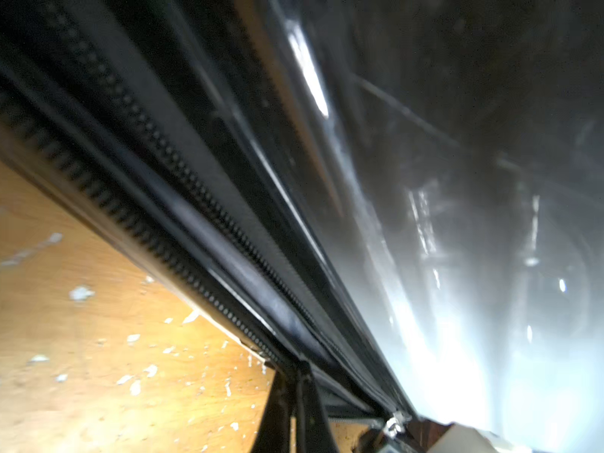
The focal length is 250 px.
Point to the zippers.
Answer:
[160, 250]

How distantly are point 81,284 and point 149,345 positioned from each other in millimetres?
58

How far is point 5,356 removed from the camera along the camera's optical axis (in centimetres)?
10.6

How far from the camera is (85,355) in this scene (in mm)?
131

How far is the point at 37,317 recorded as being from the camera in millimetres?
115

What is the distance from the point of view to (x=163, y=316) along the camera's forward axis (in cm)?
16.8

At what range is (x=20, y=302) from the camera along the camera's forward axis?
0.110 m

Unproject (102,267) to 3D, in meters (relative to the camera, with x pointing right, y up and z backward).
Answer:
(-0.116, -0.022, -0.137)

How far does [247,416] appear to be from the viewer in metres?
0.237

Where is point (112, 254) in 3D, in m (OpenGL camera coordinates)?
(-0.113, -0.015, -0.141)

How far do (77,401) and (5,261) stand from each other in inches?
3.13

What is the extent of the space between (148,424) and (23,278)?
0.383 feet

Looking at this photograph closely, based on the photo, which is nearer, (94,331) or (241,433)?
(94,331)

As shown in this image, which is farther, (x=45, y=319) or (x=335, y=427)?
(x=45, y=319)

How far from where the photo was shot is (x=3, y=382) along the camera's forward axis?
10.6cm

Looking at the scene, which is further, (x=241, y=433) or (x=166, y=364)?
(x=241, y=433)

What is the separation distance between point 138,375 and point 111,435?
3.1 centimetres

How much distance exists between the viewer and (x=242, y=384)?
232 mm
